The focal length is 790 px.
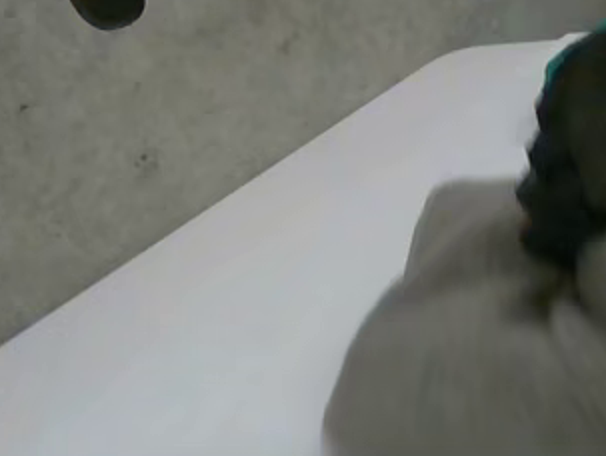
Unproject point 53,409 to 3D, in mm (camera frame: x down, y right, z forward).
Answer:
(119, -165, 558)

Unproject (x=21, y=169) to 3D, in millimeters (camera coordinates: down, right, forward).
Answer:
(-52, -237, 693)

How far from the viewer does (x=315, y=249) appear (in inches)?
24.22

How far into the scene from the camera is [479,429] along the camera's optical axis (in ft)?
1.023

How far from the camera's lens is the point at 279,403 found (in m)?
0.455

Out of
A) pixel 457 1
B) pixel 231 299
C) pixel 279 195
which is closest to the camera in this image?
pixel 231 299

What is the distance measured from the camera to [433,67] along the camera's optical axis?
0.955 m

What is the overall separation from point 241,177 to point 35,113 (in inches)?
8.53

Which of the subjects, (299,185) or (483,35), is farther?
(483,35)

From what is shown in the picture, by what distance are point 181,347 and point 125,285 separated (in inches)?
6.55

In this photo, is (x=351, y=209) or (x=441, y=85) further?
(x=441, y=85)

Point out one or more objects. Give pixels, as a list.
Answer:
- towel (547, 369)

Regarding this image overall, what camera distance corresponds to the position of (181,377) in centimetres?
52.4

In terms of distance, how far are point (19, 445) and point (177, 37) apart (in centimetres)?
40.0

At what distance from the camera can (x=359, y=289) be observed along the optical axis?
53.2 centimetres

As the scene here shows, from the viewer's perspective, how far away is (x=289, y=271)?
597 mm

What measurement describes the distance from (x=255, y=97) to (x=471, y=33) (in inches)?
14.20

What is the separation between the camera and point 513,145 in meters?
0.637
